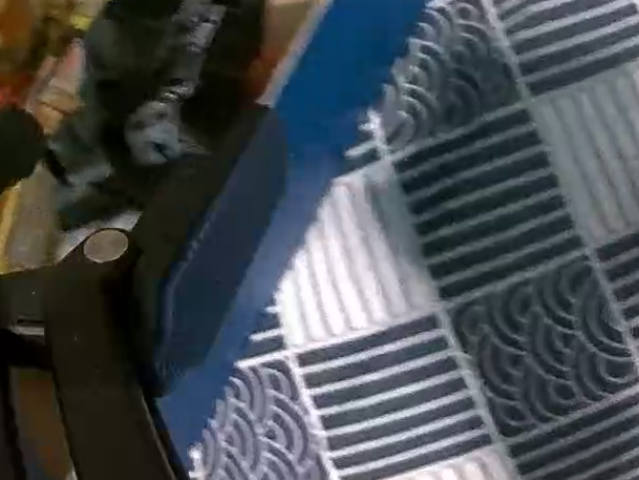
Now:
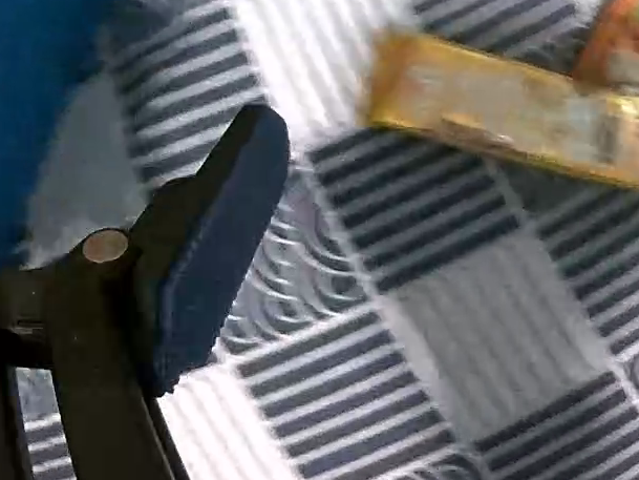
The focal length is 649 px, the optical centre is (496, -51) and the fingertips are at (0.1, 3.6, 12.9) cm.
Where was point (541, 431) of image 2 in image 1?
out of view
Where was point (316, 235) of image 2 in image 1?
[598, 324]
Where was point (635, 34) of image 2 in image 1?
out of view
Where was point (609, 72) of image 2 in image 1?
out of view
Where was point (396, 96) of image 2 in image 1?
out of view
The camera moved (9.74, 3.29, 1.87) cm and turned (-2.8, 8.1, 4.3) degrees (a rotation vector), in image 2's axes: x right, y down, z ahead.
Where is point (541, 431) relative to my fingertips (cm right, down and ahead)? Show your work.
In image 1: out of view, so can't triangulate
Estimated depth ≈ 21.9 cm
Right of the camera ≈ 2.0 cm
Down from the camera ≈ 20.4 cm
From the fingertips = (right, down, depth) - fingertips = (2.0, 20.4, 21.9) - (0.1, 3.6, 12.9) = (1.9, 16.8, 9.0) cm
Between the fingers? no
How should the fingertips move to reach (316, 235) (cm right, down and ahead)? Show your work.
In image 1: (598, 324)
Lens distortion: too large to triangulate
Estimated depth ≈ 24.6 cm
Right of the camera ≈ -7.5 cm
Down from the camera ≈ 12.0 cm
From the fingertips = (right, down, depth) - fingertips = (-7.5, 12.0, 24.6) - (0.1, 3.6, 12.9) = (-7.6, 8.4, 11.7) cm
Between the fingers? no
